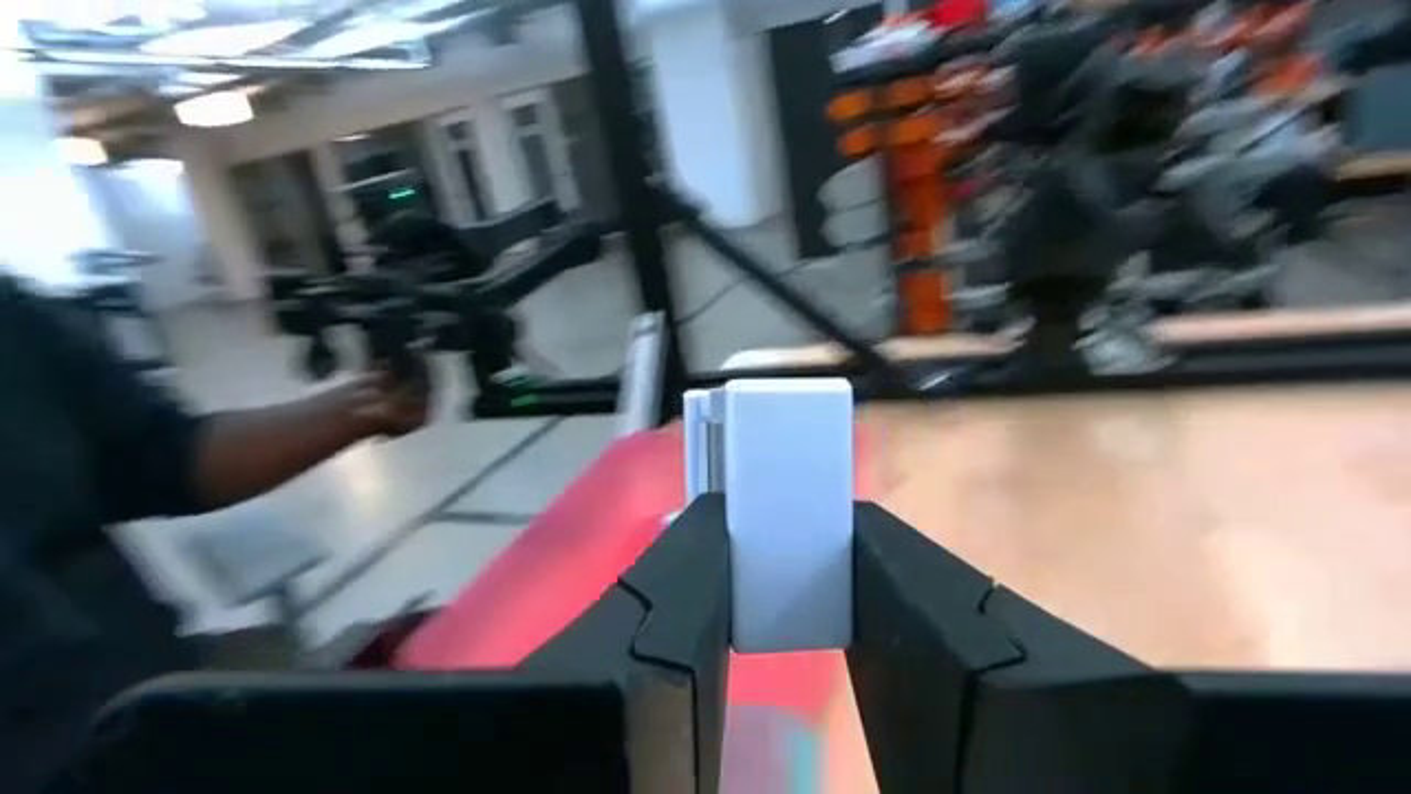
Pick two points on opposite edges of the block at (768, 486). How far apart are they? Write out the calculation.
Actual size ~ 3.4 cm
Endpoints: (768, 380), (768, 651)
Apparent size = 651 - 380 = 271 px
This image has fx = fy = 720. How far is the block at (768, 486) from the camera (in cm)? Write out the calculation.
Distance from the camera = focal length * actual size / apparent size = 720 * 3.4 / 271 = 9.0 cm
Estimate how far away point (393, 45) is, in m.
4.350
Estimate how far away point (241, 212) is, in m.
4.488
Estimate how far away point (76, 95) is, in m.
4.081
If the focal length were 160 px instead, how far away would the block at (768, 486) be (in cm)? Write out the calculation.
Distance from the camera = focal length * actual size / apparent size = 160 * 3.4 / 271 = 2.0 cm
